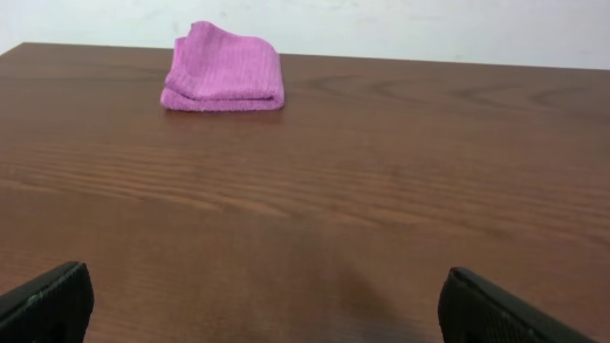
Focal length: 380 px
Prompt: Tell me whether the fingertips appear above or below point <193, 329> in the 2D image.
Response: Above

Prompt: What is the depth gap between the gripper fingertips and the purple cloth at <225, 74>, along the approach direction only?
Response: 406 mm

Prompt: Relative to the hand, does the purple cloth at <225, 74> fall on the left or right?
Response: Left

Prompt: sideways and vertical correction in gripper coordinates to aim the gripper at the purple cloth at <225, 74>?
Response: Left 47 mm; down 56 mm

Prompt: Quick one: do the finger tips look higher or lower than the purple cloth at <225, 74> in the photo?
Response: Lower

